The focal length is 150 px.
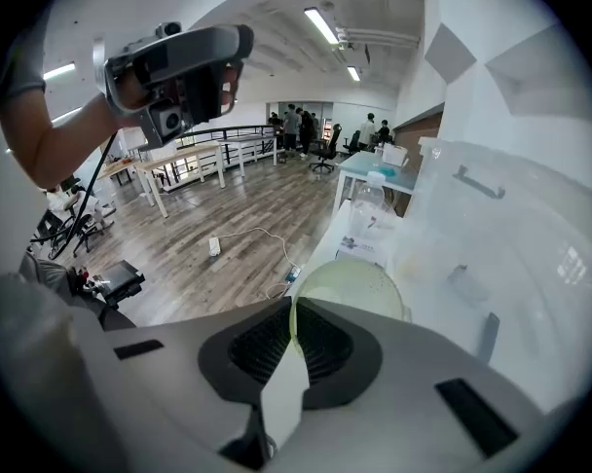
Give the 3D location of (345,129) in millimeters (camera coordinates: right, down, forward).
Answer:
(1760, -3737, 4316)

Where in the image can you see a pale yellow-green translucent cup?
[355, 286]

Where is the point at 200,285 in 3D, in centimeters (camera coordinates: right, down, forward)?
(-77.8, 41.0, 104.4)

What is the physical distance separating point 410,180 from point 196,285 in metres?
2.05

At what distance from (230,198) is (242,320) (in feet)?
7.93

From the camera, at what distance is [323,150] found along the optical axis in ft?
10.47

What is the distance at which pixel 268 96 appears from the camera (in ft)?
13.54

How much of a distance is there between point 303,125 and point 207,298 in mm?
4718

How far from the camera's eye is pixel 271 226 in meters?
1.69

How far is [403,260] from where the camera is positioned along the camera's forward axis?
1.098 feet

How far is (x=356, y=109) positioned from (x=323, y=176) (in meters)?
3.18

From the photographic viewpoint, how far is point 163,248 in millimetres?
1272

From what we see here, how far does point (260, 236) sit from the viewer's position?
1.54 metres

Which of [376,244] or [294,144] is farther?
[294,144]

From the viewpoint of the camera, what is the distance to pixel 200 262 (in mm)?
1216

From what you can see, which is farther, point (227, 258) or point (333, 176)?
point (333, 176)

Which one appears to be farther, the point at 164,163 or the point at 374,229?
the point at 164,163

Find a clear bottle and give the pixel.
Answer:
[370,193]

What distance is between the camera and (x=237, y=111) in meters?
4.54
